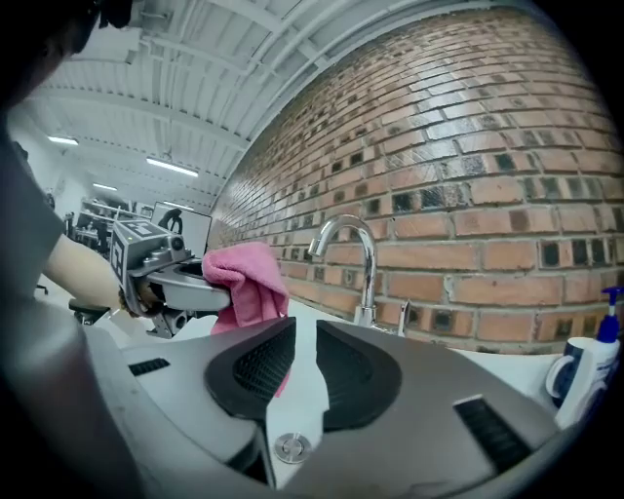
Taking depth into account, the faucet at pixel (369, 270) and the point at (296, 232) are 0.364 m apart.
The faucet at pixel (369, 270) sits 0.257 m from the camera.
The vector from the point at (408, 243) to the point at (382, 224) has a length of 0.075 m.
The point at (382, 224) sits 0.328 m from the camera.
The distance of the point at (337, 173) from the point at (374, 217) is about 0.218 m.
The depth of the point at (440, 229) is 0.233 m.
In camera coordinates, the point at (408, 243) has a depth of 0.279 m.
